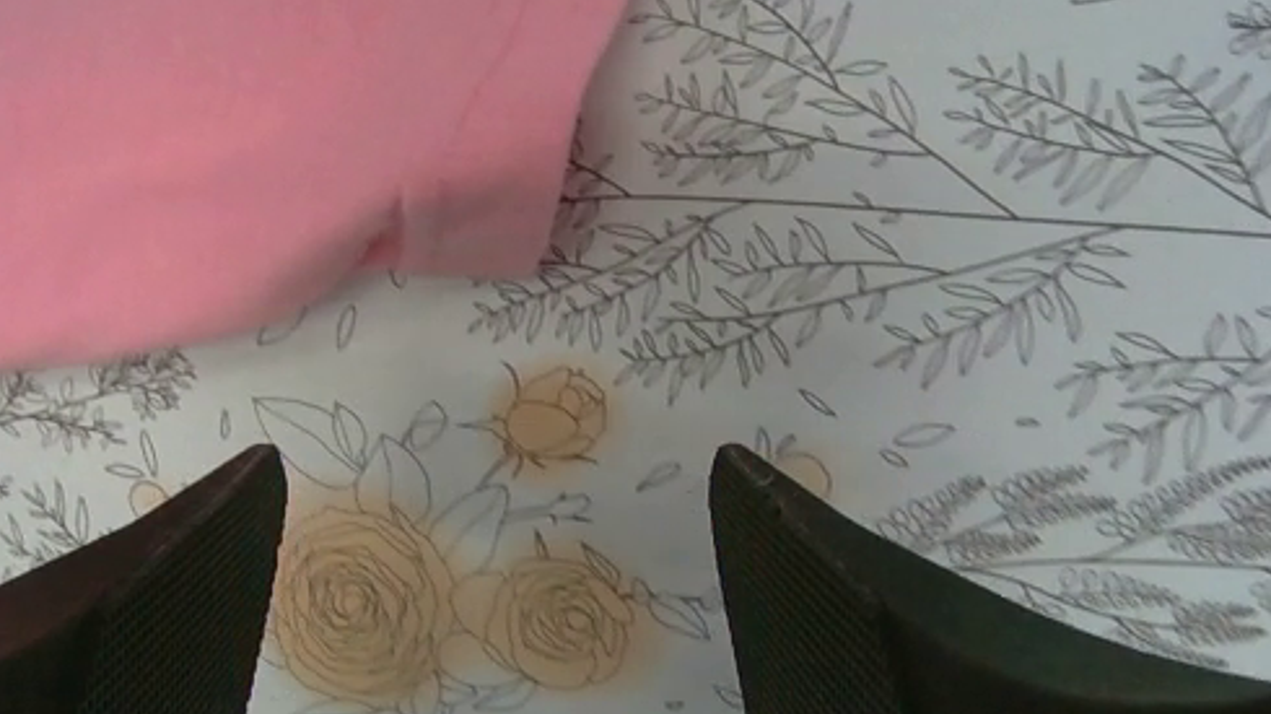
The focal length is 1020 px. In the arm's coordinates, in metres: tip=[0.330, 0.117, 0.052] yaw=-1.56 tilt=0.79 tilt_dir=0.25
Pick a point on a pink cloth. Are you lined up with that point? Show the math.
Pink cloth: pixel (102, 27)
Spot straight below the gripper: (548, 419)
Offset right in the image ≈ -0.088 m
Offset up in the image ≈ 0.074 m
Image right, in the arm's axes = (cos(yaw), sin(yaw)) = (cos(-1.56), sin(-1.56)) = (0.011, -1.000)
Image up, in the arm's axes = (-sin(yaw), cos(yaw)) = (1.000, 0.011)
Move = offset right × image right + offset up × image up = -0.088 × (0.011, -1.000) + 0.074 × (1.000, 0.011) = (0.073, 0.089) m
New position = tip + move = (0.330, 0.117) + (0.073, 0.089) = (0.403, 0.206) m
Length of the move = √(0.073² + 0.089²) = 0.115 m
Lined up (within 0.02 m)? 0.115 ≥ 0.02, so no
